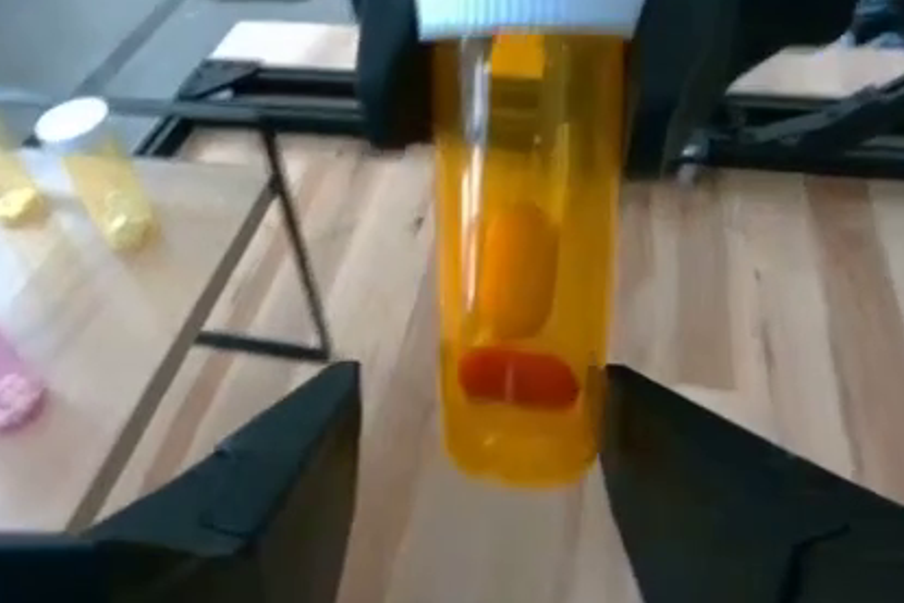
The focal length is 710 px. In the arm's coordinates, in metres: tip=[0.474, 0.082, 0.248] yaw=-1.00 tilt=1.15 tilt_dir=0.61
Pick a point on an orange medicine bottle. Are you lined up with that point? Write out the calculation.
Orange medicine bottle: at (526, 7)
Where the gripper would land if lowered vertically: (492, 398)
Offset right in the image ~ 0.007 m
Offset up in the image ~ 0.020 m
Image right, in the arm's axes = (cos(yaw), sin(yaw)) = (cos(-1.00), sin(-1.00)) = (0.540, -0.841)
Image up, in the arm's axes = (-sin(yaw), cos(yaw)) = (0.841, 0.540)
Move = offset right * image right + offset up * image up = 0.007 * (0.540, -0.841) + 0.020 * (0.841, 0.540) = (0.021, 0.005) m
New position = tip + move = (0.474, 0.082) + (0.021, 0.005) = (0.495, 0.087) m
Distance to move = sqrt(0.021**2 + 0.005**2) = 0.022 m
Lined up (within 0.02 m)? 0.022 >= 0.02, so no
